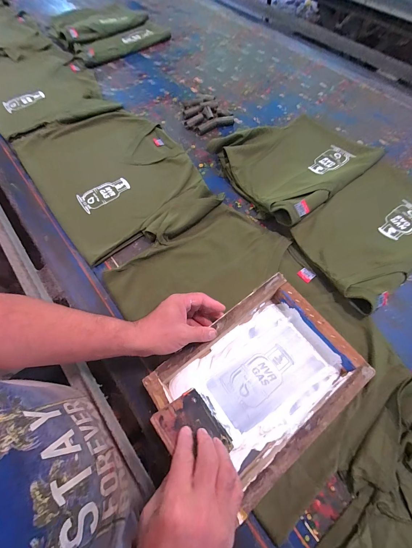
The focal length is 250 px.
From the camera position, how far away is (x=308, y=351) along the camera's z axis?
0.455 m

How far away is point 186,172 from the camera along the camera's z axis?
0.669 m

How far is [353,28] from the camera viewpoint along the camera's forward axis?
128.9 centimetres

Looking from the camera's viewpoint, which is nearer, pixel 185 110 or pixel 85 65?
pixel 185 110

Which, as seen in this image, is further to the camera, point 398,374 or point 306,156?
point 306,156

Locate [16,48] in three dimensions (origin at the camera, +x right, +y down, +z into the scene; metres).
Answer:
(-0.719, -0.856, 0.961)

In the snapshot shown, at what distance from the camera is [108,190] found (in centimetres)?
64.6

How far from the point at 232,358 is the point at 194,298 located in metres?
0.130

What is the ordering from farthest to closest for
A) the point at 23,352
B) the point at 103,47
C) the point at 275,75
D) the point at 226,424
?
the point at 103,47 > the point at 275,75 > the point at 226,424 > the point at 23,352

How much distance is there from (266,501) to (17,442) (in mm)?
329

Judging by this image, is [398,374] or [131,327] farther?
[398,374]

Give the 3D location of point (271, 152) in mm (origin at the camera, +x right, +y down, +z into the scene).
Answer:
(171, -319, 664)

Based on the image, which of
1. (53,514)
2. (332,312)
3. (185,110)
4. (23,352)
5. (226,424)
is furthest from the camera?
(185,110)

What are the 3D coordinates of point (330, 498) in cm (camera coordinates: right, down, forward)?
(18.0, 32.6, 36.7)

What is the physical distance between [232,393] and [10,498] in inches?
11.78

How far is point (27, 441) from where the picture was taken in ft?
0.828

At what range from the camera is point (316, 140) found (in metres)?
0.695

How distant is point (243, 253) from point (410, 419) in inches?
15.17

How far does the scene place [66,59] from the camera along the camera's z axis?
0.948m

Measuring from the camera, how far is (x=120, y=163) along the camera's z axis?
2.301 feet

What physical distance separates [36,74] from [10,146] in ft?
1.358

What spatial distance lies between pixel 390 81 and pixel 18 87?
1.285m

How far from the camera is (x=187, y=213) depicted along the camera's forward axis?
570mm
